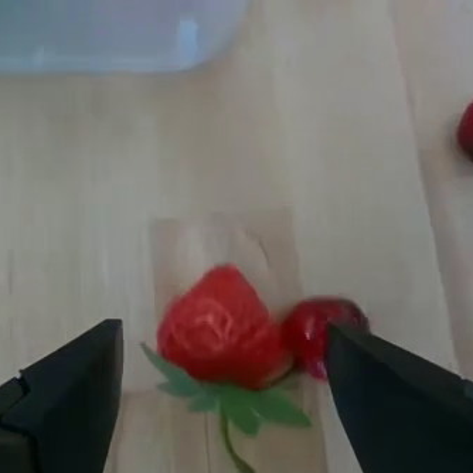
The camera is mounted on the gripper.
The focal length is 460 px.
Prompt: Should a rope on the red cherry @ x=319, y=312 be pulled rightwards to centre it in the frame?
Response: no

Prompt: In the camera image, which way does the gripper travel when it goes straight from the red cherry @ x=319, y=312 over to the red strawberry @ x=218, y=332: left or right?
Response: left

